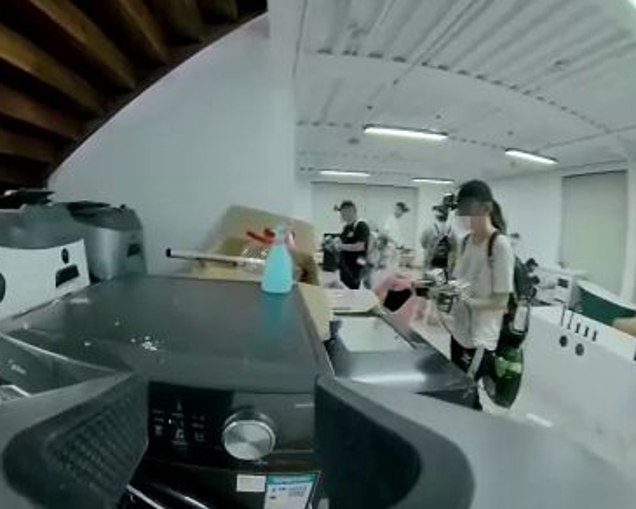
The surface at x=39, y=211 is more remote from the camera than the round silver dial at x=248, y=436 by 20 centimeters.
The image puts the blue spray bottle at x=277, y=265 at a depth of 70 centimeters.
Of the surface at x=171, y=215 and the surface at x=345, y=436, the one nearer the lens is the surface at x=345, y=436.
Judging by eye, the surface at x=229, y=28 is 138 centimeters from the camera.
